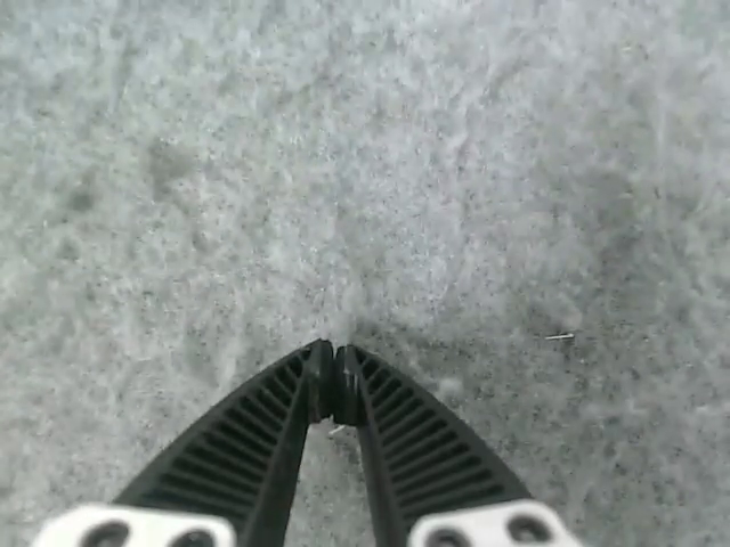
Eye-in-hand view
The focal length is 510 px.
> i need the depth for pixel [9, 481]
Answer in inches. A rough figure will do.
5 in
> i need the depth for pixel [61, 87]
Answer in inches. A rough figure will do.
5 in
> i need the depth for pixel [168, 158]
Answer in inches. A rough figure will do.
5 in
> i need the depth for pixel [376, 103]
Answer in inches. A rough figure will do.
6 in
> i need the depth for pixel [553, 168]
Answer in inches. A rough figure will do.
6 in
